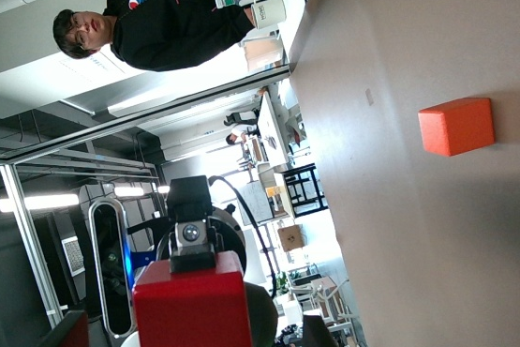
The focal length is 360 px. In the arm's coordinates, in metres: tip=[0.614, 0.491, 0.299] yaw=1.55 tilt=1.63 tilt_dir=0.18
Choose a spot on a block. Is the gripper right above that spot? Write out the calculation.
Block: pixel (456, 127)
Spot straight below the gripper: right of the image
Gap right in the image: about 0.029 m (measured parallel to the ground, though from here the point appears left of the landing spot)
Gap up in the image: about -0.239 m
Image right, in the arm's axes = (cos(yaw), sin(yaw)) = (cos(1.55), sin(1.55)) = (0.021, 1.000)
Image up, in the arm's axes = (-sin(yaw), cos(yaw)) = (-1.000, 0.021)
Move = gap right * image right + gap up * image up = 0.029 * (0.021, 1.000) + (-0.239) * (-1.000, 0.021) = (0.240, 0.024) m
Target = tip + move = (0.614, 0.491) + (0.240, 0.024) = (0.854, 0.515) m
Length of the move = sqrt(0.240^2 + 0.024^2) = 0.241 m
Lined up (within 0.02 m)? 0.241 >= 0.02, so no
